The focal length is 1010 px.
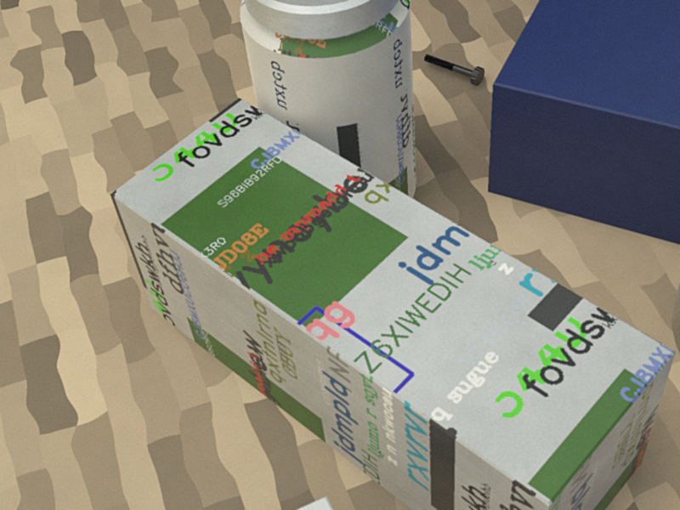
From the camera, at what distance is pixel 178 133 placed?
51.8cm

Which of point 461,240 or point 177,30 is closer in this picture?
point 461,240

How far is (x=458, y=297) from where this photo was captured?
343 millimetres

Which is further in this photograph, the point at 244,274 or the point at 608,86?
the point at 608,86

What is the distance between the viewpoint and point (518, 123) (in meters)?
0.434

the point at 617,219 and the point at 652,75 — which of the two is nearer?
the point at 652,75

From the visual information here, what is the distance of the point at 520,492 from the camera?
30.1cm

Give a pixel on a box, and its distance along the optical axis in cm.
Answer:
[389,324], 33.8 cm

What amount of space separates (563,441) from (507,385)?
0.083ft

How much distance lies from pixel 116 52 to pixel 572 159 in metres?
0.269

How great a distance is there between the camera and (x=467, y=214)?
1.532 feet

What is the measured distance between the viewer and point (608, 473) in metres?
0.338

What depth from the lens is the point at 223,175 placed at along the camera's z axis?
15.35 inches

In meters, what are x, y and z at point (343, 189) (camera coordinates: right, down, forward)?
(0.001, -0.024, 0.380)

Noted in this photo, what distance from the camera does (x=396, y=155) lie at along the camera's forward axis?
43.2 cm

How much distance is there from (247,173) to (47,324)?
12.5cm

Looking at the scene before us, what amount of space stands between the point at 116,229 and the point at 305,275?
15.6cm

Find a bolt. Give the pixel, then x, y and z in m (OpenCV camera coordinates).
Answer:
(473,75), at (0.068, -0.092, 0.517)

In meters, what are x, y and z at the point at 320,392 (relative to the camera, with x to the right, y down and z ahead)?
(-0.007, 0.049, 0.364)
